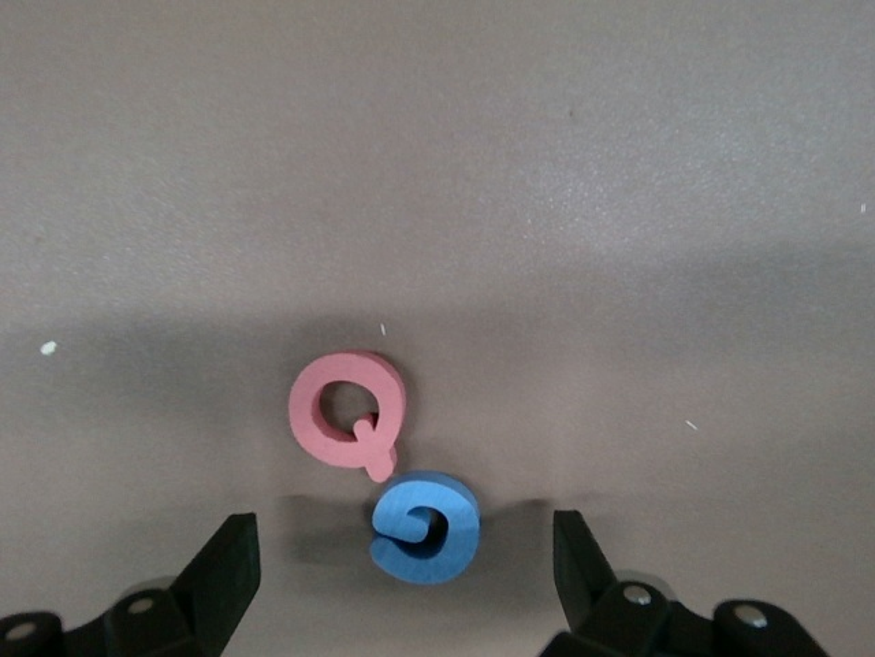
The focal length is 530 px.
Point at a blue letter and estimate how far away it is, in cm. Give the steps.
Location: (427, 527)
Edges: (424, 584), (428, 473)
Size in the image = √((428 − 424)² + (584 − 473)²) = 111 px
Physical size ≈ 3.2 cm
Distance from the camera = focal length × physical size / size in the image = 530 × 3.2 / 111 = 15.3 cm
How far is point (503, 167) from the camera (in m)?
0.147
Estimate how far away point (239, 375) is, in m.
0.156
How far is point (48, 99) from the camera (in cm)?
14.8
